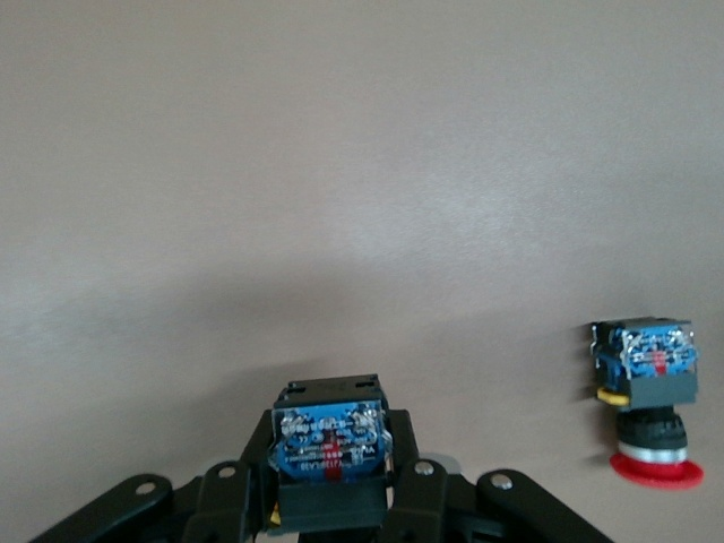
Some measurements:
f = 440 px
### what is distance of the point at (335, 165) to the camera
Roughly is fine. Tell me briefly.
About 0.23 metres from the camera.

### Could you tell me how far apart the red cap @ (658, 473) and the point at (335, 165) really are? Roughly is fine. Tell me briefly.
Roughly 0.22 metres.

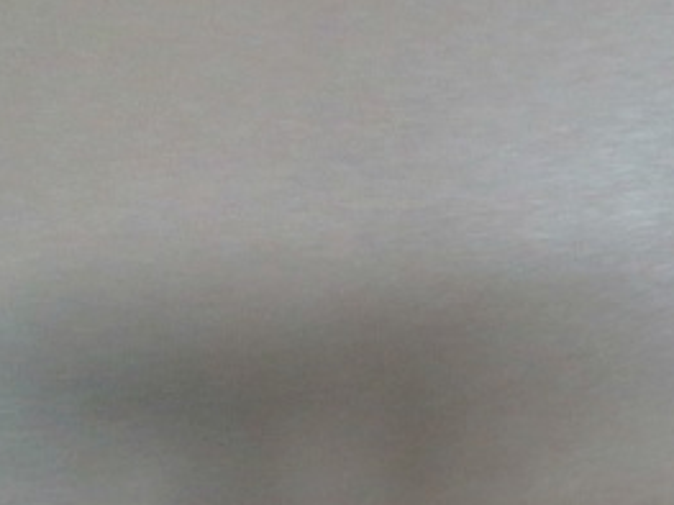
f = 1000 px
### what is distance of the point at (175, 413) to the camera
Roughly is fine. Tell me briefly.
About 0.18 metres from the camera.

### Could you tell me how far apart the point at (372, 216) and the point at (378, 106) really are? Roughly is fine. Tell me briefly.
Roughly 0.02 metres.

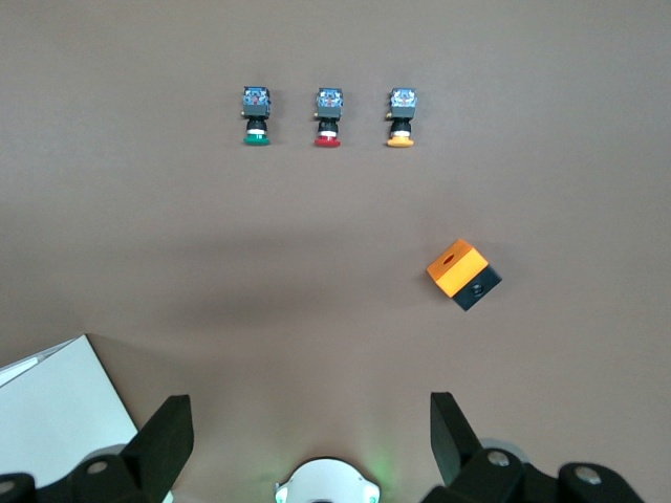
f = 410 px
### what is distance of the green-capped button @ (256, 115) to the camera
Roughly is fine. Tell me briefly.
About 0.58 metres from the camera.

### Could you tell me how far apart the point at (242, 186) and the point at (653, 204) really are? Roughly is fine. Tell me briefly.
Roughly 0.64 metres.

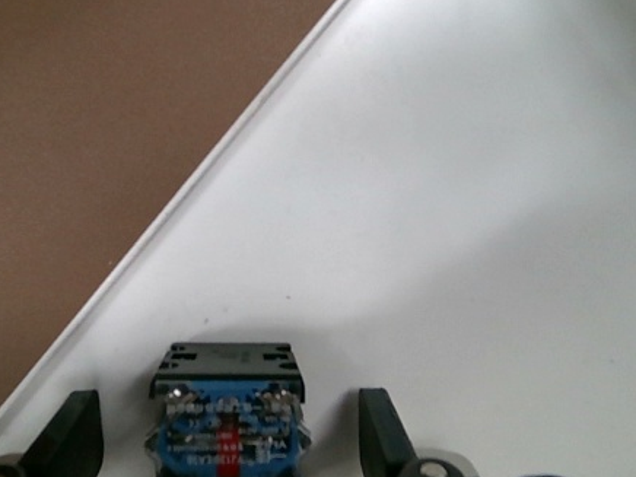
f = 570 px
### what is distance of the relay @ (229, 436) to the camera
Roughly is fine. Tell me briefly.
About 0.13 metres from the camera.

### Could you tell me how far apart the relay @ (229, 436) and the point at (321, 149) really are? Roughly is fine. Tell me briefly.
Roughly 0.08 metres.

